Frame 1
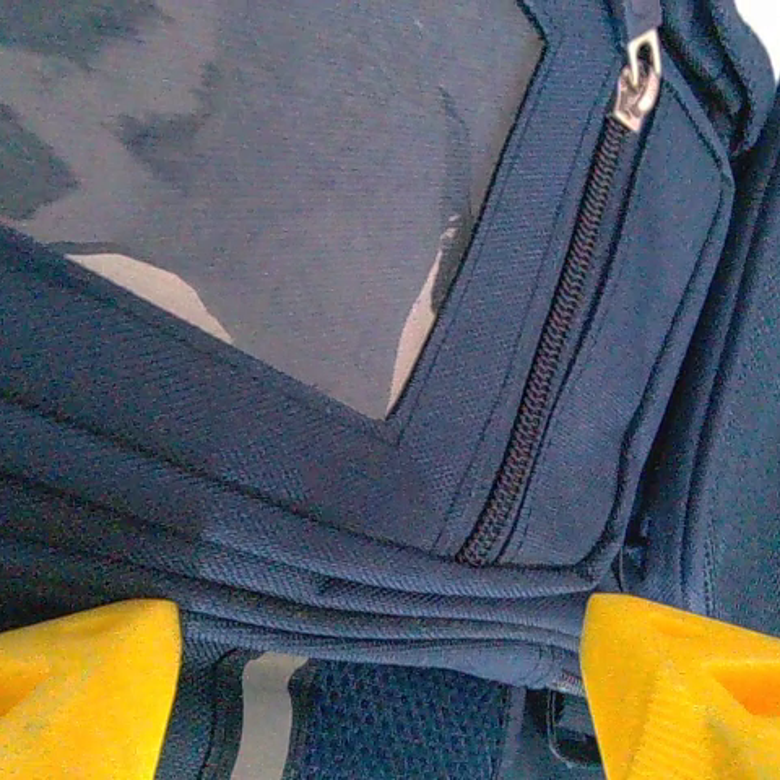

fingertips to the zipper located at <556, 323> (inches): 2.7
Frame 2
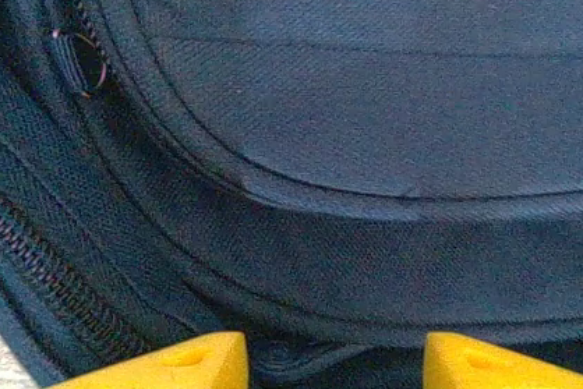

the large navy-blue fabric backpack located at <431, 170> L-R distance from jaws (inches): 0.8 to the right
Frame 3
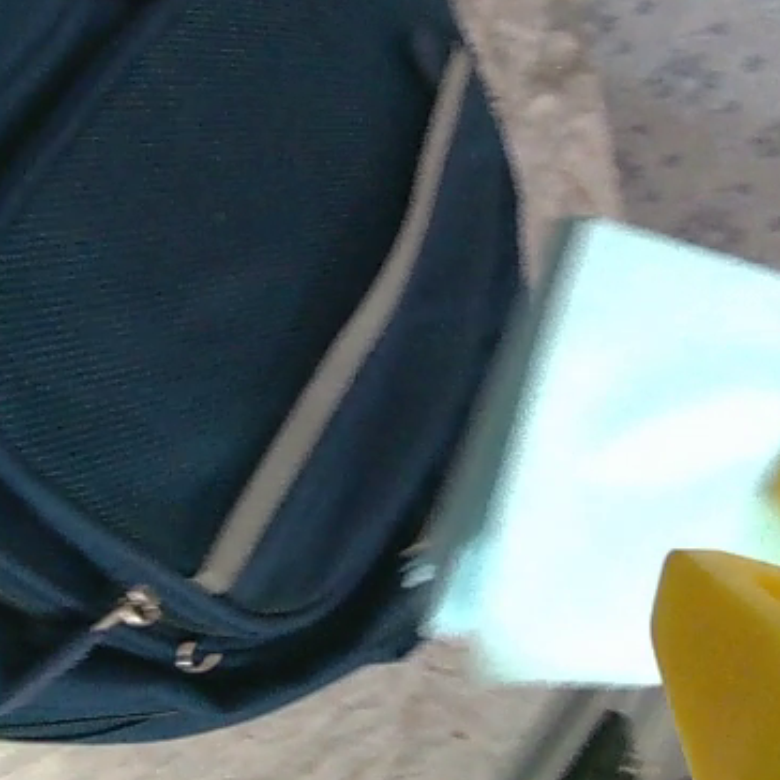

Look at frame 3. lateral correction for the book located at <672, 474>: right
